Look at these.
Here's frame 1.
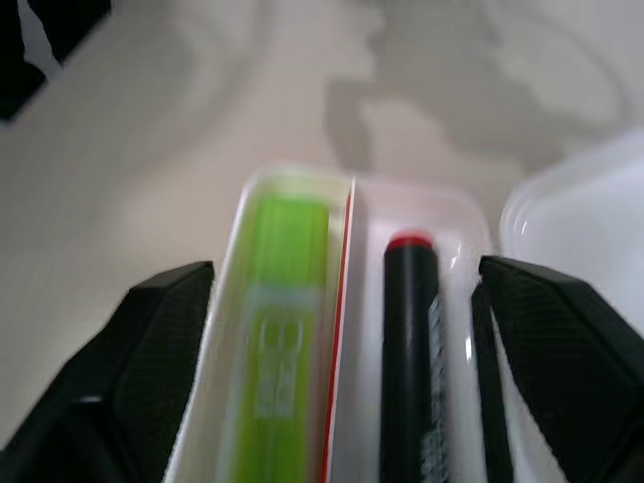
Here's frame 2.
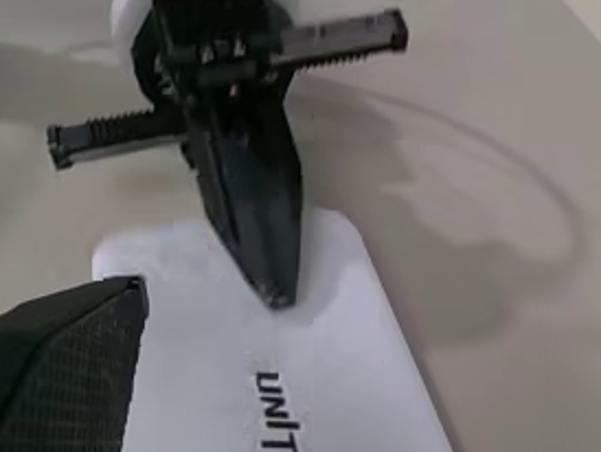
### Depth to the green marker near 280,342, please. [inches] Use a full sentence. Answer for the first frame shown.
The green marker near 280,342 has a depth from the camera of 4.8 in.

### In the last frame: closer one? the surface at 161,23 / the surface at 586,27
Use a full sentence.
Between the surface at 586,27 and the surface at 161,23, the nearer to the camera turns out to be the surface at 161,23.

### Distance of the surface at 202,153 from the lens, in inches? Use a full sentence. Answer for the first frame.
The distance from the camera to the surface at 202,153 is 6.7 in.

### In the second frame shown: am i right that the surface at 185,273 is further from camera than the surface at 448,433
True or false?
true

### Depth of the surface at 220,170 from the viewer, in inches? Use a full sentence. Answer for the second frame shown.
The image puts the surface at 220,170 at a depth of 10.8 in.

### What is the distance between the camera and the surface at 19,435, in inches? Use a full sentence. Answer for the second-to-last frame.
The estimated depth of the surface at 19,435 from the camera is 2.2 in.

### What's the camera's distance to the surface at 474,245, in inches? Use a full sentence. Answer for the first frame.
In camera coordinates, the surface at 474,245 has a depth of 6.1 in.

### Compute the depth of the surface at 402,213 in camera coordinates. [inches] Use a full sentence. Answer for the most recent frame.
In camera coordinates, the surface at 402,213 has a depth of 13.4 in.

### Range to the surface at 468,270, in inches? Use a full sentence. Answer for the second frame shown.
From the lens, the surface at 468,270 is about 12.4 in away.

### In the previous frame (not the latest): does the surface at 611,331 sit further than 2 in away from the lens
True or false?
true

